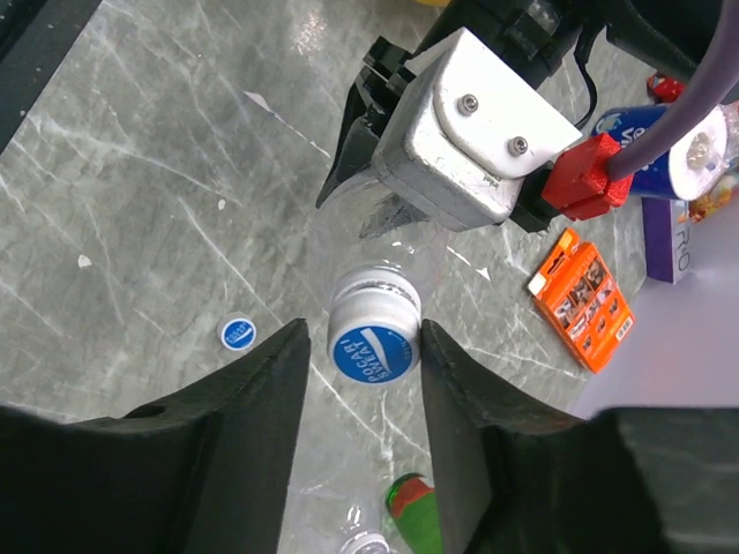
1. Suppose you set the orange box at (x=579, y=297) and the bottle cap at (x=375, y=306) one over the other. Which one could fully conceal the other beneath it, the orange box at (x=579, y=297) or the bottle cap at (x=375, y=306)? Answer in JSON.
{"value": "the orange box"}
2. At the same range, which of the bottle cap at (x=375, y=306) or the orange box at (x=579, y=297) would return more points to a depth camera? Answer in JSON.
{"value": "the orange box"}
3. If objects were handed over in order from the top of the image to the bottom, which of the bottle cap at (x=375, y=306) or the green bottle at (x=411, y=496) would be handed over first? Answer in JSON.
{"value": "the bottle cap"}
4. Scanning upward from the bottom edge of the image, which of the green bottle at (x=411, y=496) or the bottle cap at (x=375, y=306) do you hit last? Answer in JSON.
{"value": "the bottle cap"}
